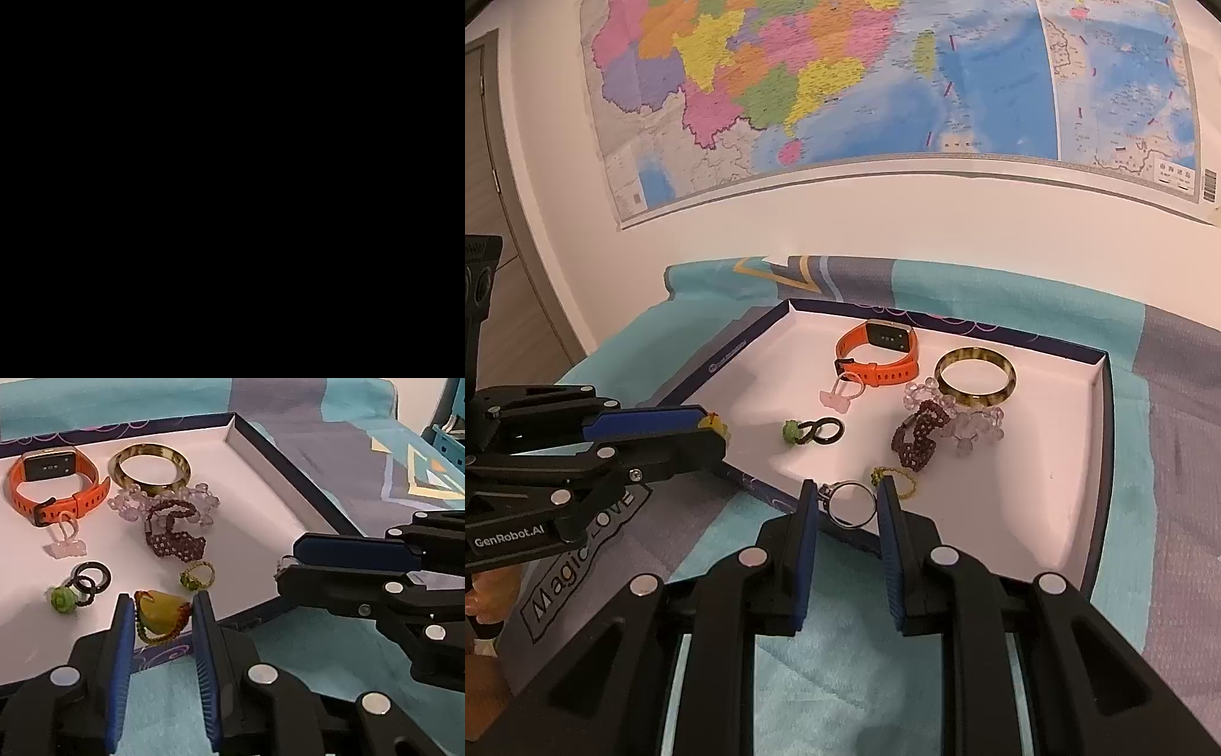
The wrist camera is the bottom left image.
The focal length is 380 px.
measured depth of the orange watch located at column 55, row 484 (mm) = 253
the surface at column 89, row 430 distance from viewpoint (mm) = 263
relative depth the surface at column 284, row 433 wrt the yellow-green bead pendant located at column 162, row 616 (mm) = 258
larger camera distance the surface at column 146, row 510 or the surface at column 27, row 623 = surface at column 146, row 510
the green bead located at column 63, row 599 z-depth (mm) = 189
